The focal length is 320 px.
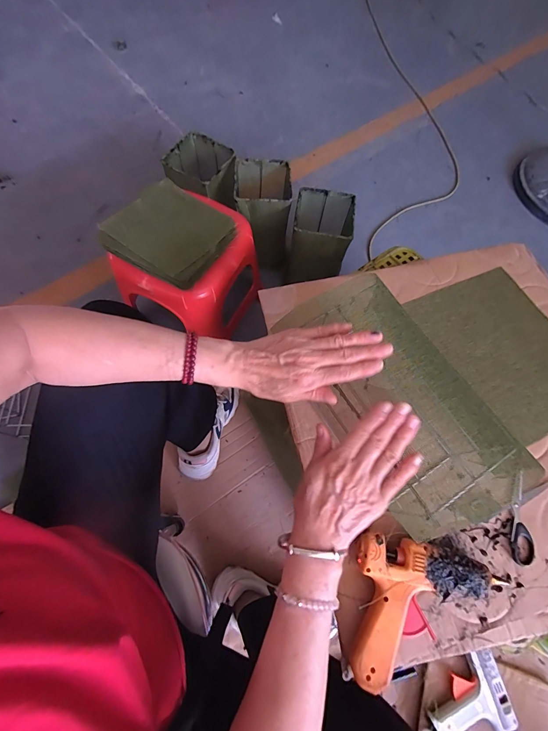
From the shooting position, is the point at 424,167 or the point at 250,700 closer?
the point at 250,700

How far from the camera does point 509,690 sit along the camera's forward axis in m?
0.634

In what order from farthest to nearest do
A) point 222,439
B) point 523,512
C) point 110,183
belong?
point 110,183, point 222,439, point 523,512

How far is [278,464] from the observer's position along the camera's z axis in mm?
776

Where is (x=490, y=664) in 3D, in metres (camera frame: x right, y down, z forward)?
(0.422, 0.584, 0.626)

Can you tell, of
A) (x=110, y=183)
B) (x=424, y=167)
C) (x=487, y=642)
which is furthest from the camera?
(x=424, y=167)

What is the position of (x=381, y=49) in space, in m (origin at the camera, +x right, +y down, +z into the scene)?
(0.488, -1.434, 1.445)

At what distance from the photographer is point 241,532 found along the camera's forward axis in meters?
0.722

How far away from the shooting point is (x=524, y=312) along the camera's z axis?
578 mm

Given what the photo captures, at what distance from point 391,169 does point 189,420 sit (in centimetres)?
120.6

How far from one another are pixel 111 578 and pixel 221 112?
1.590 m

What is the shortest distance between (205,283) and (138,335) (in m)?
0.327

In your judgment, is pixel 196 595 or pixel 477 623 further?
pixel 196 595

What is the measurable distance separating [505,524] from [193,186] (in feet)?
2.996

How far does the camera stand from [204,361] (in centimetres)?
34.3

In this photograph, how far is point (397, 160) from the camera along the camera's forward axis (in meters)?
1.229

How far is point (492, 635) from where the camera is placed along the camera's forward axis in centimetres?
40.4

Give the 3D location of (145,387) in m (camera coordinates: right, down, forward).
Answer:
(-0.175, 0.030, 0.433)

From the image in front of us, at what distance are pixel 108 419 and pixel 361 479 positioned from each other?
324 mm

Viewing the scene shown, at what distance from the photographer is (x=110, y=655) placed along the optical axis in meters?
0.244

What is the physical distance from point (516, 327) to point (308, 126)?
1.155 m

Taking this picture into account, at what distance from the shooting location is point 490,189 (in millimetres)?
1189
